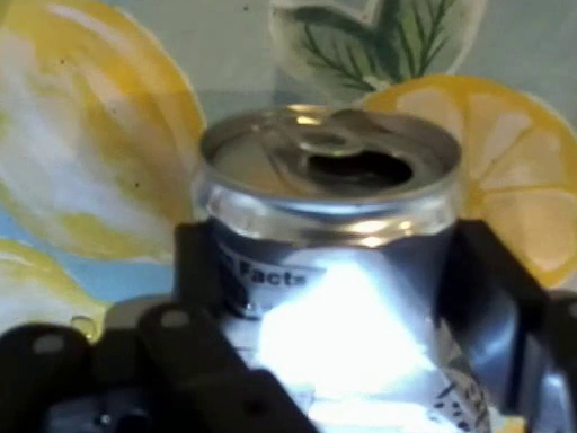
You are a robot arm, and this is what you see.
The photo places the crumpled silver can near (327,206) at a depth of 15.7 centimetres.
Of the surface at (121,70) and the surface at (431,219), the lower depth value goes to the surface at (431,219).
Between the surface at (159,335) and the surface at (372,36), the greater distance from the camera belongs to the surface at (372,36).
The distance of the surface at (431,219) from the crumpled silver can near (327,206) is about 2.1 centimetres.
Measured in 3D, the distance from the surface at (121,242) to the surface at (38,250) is 2.6 centimetres.
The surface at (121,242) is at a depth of 25.1 centimetres.
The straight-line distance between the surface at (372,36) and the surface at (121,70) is 7.0 centimetres.
